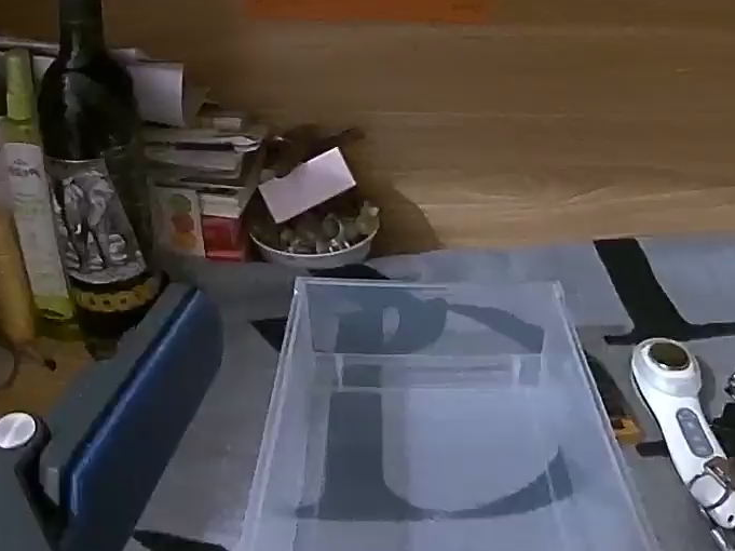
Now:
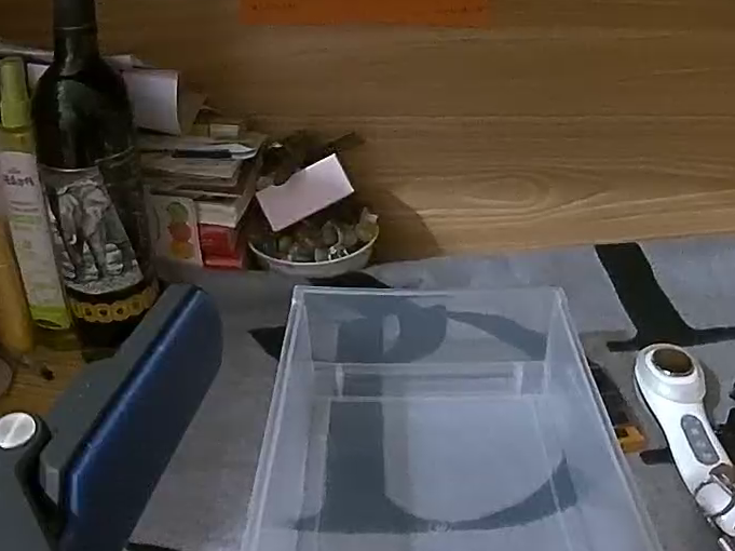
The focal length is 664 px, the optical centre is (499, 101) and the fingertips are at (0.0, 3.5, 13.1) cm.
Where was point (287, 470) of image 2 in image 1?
[287, 459]
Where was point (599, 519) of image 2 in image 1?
[594, 510]
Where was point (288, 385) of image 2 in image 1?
[289, 375]
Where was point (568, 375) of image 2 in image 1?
[565, 368]
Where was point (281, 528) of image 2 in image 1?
[281, 516]
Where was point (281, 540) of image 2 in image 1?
[281, 528]
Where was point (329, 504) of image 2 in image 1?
[328, 492]
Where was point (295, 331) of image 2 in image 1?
[296, 322]
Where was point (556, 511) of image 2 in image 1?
[551, 502]
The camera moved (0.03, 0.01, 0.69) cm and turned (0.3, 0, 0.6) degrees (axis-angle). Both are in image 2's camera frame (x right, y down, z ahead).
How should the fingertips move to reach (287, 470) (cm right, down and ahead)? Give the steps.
In image 1: (287, 459)
Lens distortion: too large to triangulate
Depth by eye ≈ 27.2 cm
Right of the camera ≈ -10.2 cm
Down from the camera ≈ 17.8 cm
From the fingertips = (right, down, depth) - fingertips = (-10.2, 17.8, 27.2) - (0.0, 3.5, 13.1) = (-10.2, 14.3, 14.1) cm
Between the fingers? no
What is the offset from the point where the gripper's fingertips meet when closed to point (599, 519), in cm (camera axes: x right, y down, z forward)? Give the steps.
In image 1: (594, 510)
Lens distortion: too large to triangulate
Depth by eye ≈ 27.8 cm
Right of the camera ≈ 4.9 cm
Down from the camera ≈ 20.6 cm
From the fingertips = (right, down, depth) - fingertips = (4.9, 20.6, 27.8) - (0.0, 3.5, 13.1) = (4.9, 17.1, 14.7) cm
Between the fingers? no
